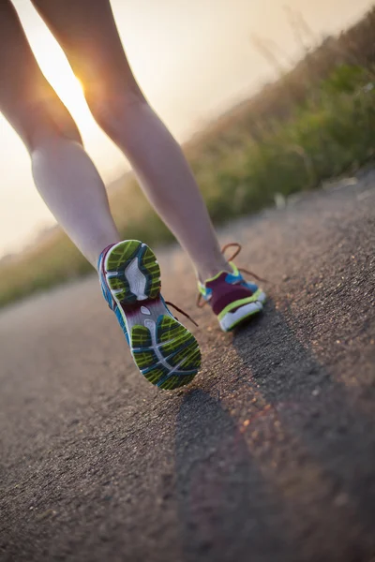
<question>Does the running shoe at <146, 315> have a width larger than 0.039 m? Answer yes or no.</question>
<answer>Yes.</answer>
